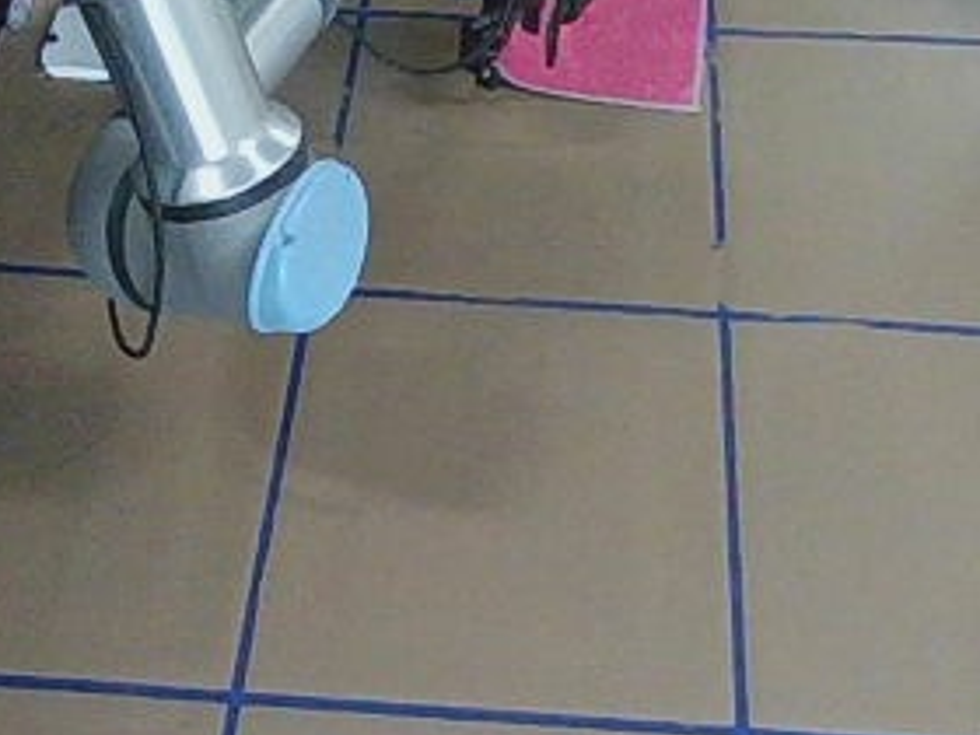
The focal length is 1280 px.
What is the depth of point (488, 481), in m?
1.133
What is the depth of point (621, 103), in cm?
139.0
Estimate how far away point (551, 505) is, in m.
1.118
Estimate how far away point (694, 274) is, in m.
1.265
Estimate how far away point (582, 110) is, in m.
1.390
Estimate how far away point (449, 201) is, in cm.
131.5
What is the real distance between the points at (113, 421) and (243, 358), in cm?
13.0
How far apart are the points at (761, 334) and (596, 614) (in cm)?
33.0
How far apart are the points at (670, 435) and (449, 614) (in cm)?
26.2
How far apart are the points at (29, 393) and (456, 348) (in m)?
0.397
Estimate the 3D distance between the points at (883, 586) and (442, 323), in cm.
46.1
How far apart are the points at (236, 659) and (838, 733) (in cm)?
48.1
